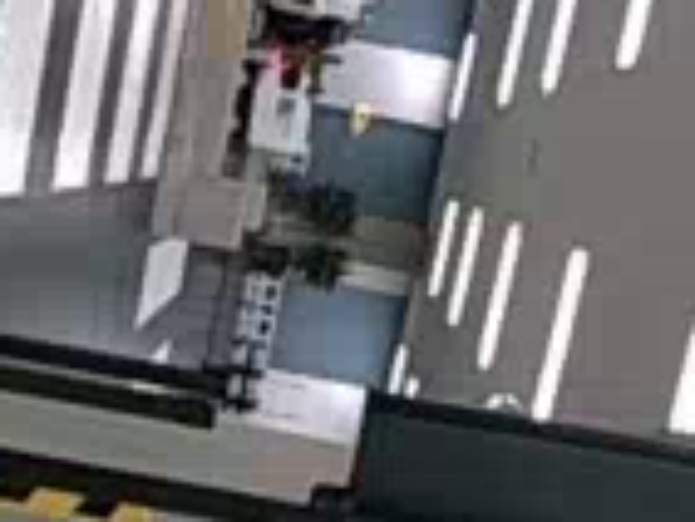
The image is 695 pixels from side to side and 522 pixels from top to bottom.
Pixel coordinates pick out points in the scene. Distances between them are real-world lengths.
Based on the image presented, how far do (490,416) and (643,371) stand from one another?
337.3 centimetres

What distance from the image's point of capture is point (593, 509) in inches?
64.47

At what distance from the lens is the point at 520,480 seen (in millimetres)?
1644

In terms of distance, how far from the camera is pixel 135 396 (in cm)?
232.4

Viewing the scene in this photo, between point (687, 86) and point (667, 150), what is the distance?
12.37 inches

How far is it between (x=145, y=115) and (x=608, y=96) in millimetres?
2873

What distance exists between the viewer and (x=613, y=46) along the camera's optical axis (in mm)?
6629

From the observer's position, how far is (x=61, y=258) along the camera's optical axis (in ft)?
13.721

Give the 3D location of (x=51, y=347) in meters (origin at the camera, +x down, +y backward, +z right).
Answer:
(0.212, -2.582, -0.716)

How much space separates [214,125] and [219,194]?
1.410 feet

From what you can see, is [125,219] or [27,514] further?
[125,219]

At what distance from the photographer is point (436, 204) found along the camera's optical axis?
34.978 ft

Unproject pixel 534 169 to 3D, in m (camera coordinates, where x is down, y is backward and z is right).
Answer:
(-0.685, -8.175, 1.425)

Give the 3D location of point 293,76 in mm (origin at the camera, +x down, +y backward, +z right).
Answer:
(-1441, -8486, -425)

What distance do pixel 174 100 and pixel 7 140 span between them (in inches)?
117.43

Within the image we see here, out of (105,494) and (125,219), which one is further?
(125,219)

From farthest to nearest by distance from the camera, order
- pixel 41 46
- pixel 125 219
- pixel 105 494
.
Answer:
1. pixel 125 219
2. pixel 41 46
3. pixel 105 494

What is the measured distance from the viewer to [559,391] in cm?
621.3

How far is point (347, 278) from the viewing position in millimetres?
10692

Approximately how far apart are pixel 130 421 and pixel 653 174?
3.575m

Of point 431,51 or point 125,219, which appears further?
point 431,51

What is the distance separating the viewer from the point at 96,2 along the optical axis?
402.2cm

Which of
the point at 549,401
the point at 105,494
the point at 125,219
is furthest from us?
the point at 549,401
